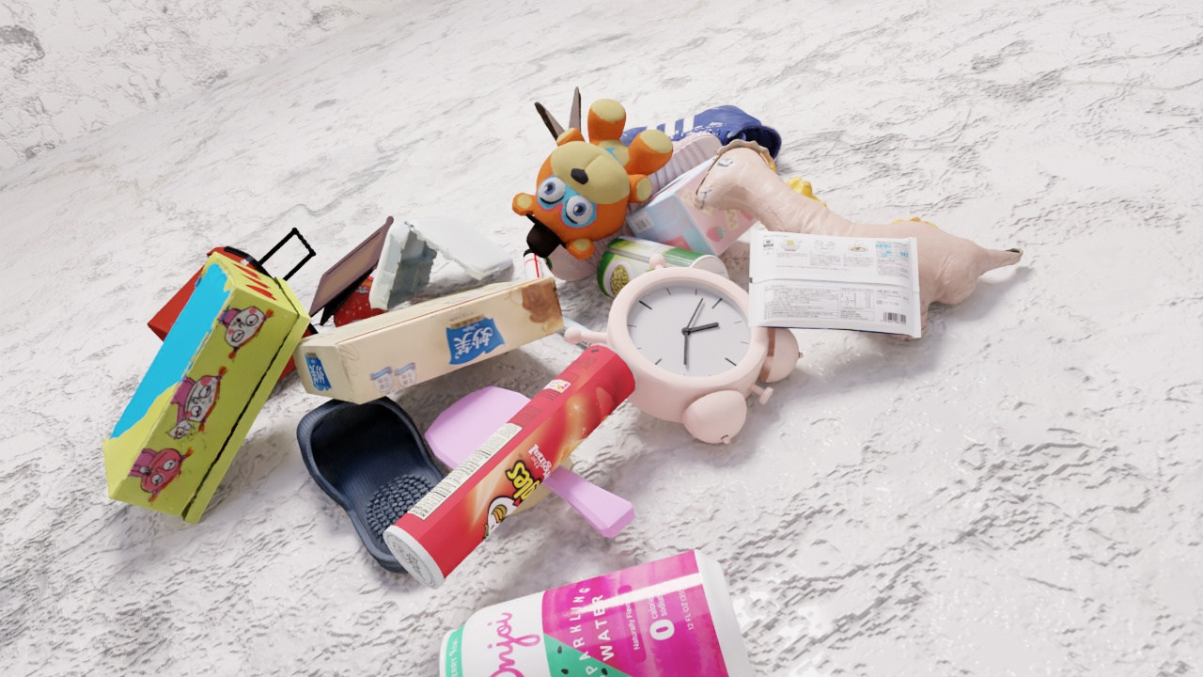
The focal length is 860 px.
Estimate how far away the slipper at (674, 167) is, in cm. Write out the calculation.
Edge pixels: (556, 278), (714, 137)
Real size across the view ≈ 23.6 cm
Apparent size = √((714 - 556)² + (278 - 137)²) = 212 px
Distance from the camera = focal length · real size / apparent size = 860 · 23.6 / 212 = 95.7 cm
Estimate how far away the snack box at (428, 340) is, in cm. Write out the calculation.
Edge pixels: (300, 379), (558, 297)
Real size across the view ≈ 24.9 cm
Apparent size = √((558 - 300)² + (379 - 297)²) = 271 px
Distance from the camera = focal length · real size / apparent size = 860 · 24.9 / 271 = 79.0 cm
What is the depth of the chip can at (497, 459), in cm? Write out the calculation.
Edge pixels: (403, 567), (625, 362)
Real size across the view ≈ 21.8 cm
Apparent size = √((625 - 403)² + (567 - 362)²) = 302 px
Distance from the camera = focal length · real size / apparent size = 860 · 21.8 / 302 = 62.1 cm
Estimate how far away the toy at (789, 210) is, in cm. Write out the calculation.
Edge pixels: (701, 182), (974, 291)
Real size across the view ≈ 26.6 cm
Apparent size = √((974 - 701)² + (291 - 182)²) = 294 px
Distance from the camera = focal length · real size / apparent size = 860 · 26.6 / 294 = 77.8 cm
